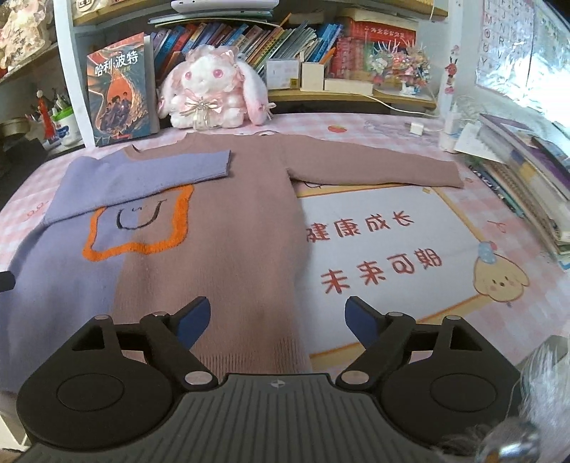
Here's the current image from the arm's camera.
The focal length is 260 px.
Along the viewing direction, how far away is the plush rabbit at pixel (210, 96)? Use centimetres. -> That's 44.4 cm.
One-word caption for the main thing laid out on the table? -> Garment
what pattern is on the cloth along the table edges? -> pink and white checks
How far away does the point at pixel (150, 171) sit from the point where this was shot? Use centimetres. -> Around 36.2 cm.
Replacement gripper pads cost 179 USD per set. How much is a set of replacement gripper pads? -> 179 USD
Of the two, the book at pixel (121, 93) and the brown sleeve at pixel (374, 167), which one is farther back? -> I think the book.
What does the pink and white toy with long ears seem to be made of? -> It looks like soft plush fabric.
